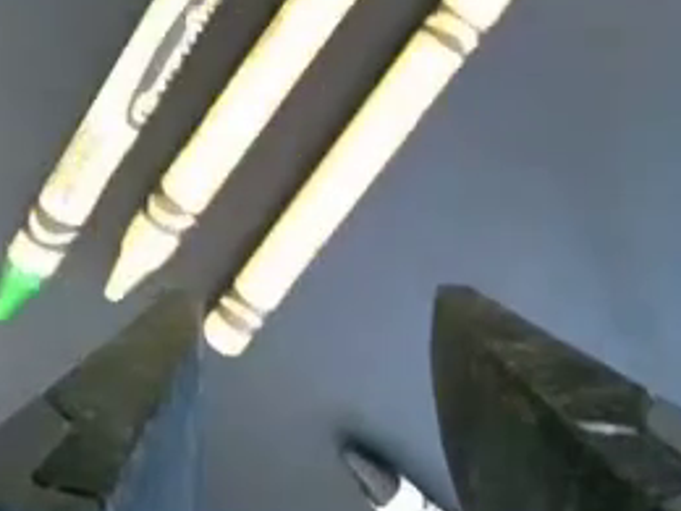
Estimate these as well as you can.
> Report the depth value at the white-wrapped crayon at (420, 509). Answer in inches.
approx. 7.3in
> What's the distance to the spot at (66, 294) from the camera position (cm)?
approx. 15.2cm
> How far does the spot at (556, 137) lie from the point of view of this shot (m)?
approx. 0.153m
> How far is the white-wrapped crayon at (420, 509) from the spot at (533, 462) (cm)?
approx. 11.5cm
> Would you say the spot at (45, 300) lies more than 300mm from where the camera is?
no
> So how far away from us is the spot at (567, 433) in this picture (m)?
approx. 0.069m
